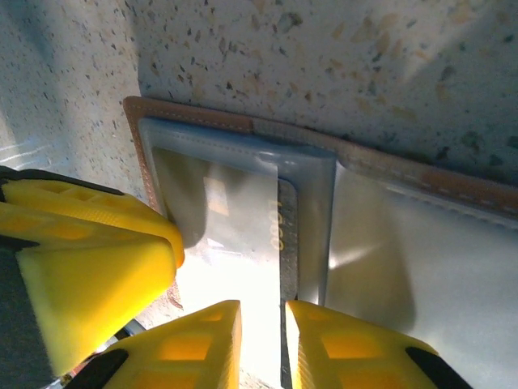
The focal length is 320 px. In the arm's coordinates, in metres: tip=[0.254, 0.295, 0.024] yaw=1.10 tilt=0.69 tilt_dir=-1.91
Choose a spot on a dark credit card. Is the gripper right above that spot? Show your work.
Dark credit card: pixel (287, 243)
Going straight down, the gripper lands at: (286, 293)
Offset right in the picture ≈ 0.000 m
Offset up in the picture ≈ 0.020 m
Picture right, in the arm's axes = (cos(yaw), sin(yaw)) = (cos(1.10), sin(1.10)) = (0.454, 0.891)
Picture up, in the arm's axes = (-sin(yaw), cos(yaw)) = (-0.891, 0.454)
Move = offset right × picture right + offset up × picture up = 0.000 × (0.454, 0.891) + 0.020 × (-0.891, 0.454) = (-0.018, 0.009) m
Goal = tip + move = (0.254, 0.295) + (-0.018, 0.009) = (0.236, 0.304) m
Distance to move = √((-0.018)² + 0.009²) = 0.02012 m
Lined up (within 0.02 m)? 0.02012 ≥ 0.02, so no
